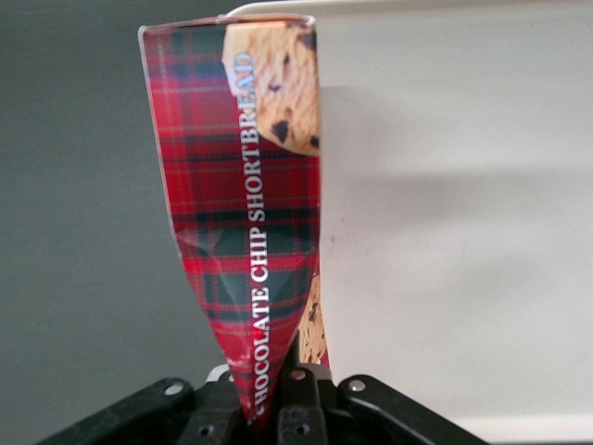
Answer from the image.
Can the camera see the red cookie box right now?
yes
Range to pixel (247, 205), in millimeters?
roughly 84 mm
